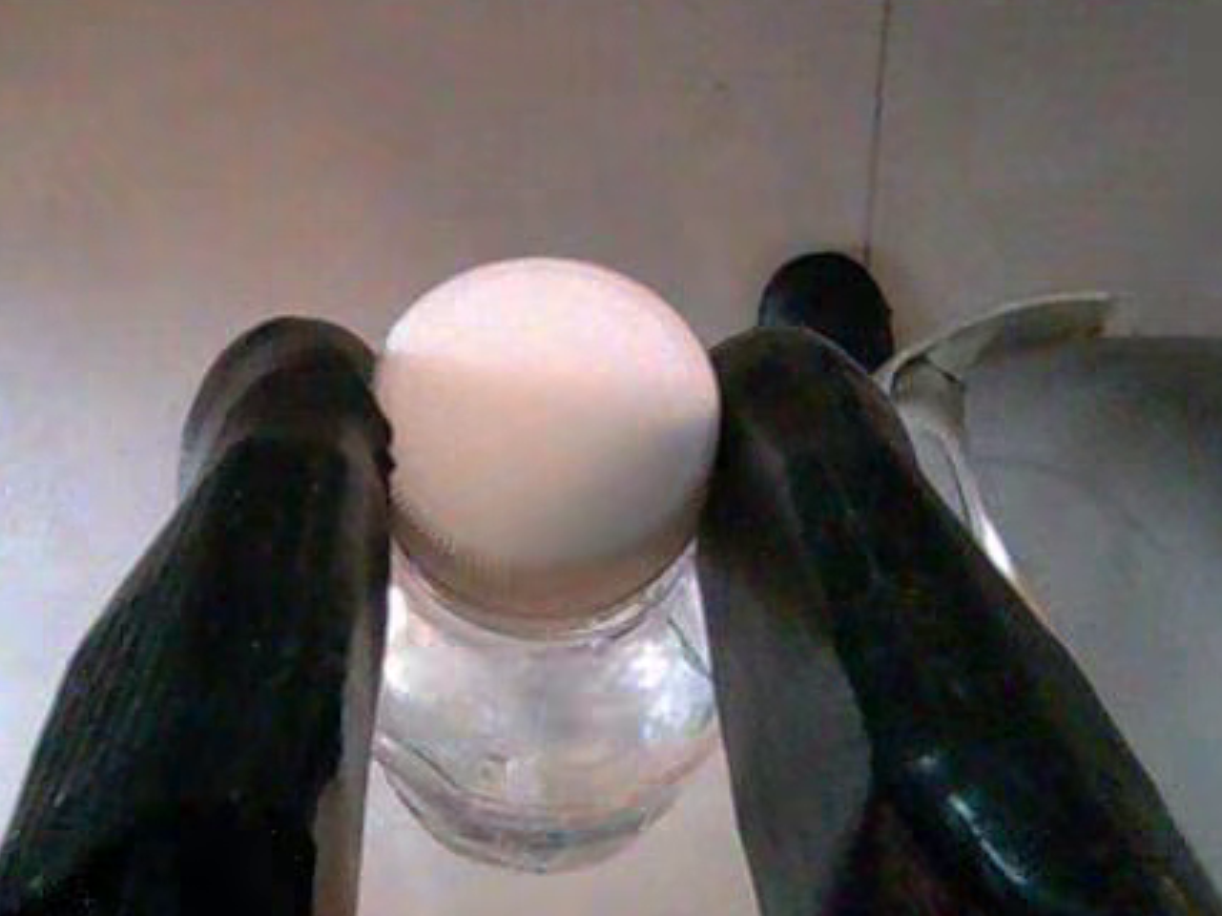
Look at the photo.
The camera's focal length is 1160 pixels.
Can you estimate how wide the white cap at x=548, y=390 actually is?
(1) 3.6 cm
(2) 2.4 cm
-> (2)
Estimate the distance from the camera to the white cap at x=548, y=390.
(1) 14.3 cm
(2) 8.9 cm
-> (2)
